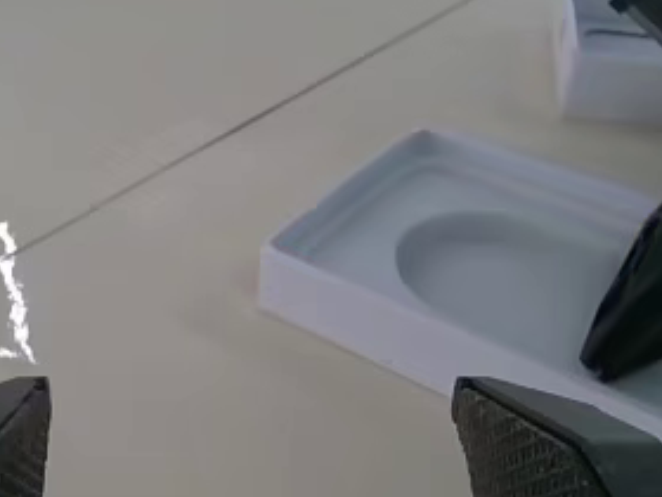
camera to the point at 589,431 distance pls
Roughly 0.083 m from the viewpoint.
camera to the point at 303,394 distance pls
Roughly 0.238 m from the viewpoint.
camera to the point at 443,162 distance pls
Roughly 0.334 m from the viewpoint.
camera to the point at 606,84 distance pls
Roughly 0.372 m from the viewpoint.
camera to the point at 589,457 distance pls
Roughly 0.079 m from the viewpoint.
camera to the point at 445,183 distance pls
Roughly 0.328 m from the viewpoint.
